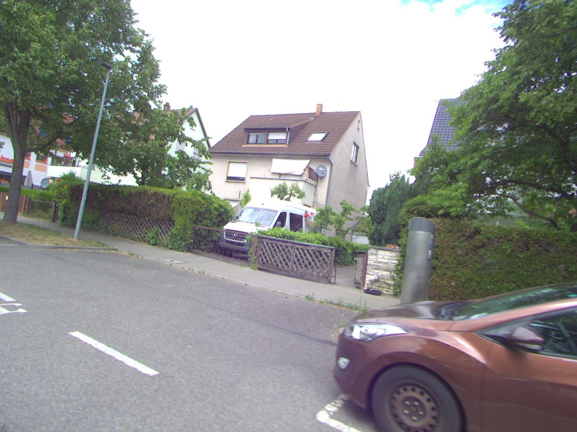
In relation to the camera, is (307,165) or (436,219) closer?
(436,219)

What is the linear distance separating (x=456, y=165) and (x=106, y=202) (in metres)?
14.1

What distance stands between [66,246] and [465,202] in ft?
35.9

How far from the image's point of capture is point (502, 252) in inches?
310

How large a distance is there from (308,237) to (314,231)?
5.50ft

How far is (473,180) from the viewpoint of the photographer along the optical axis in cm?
988

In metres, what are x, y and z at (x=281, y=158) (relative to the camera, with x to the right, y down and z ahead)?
(-0.55, -4.02, 26.27)

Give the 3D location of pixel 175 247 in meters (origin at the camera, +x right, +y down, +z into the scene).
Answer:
(-4.25, 1.13, 13.18)

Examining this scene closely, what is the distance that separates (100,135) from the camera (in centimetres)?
1319

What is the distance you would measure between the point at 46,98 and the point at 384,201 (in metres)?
11.3

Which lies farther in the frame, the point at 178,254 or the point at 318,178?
the point at 318,178

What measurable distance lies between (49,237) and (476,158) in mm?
13005

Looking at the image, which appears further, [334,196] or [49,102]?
[334,196]

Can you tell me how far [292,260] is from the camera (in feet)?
35.4

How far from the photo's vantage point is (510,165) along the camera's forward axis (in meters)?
9.03

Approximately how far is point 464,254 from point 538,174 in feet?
10.2

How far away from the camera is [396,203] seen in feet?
36.4

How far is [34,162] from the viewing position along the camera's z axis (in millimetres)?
38254

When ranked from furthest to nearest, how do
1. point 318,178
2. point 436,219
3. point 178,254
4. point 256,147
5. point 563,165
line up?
point 256,147
point 318,178
point 178,254
point 563,165
point 436,219

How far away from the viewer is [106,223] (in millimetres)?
15807

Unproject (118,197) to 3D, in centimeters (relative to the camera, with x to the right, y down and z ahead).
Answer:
(-734, -76, 1516)

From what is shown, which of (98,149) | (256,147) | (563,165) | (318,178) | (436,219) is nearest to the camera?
(436,219)

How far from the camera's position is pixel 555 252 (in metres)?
7.45
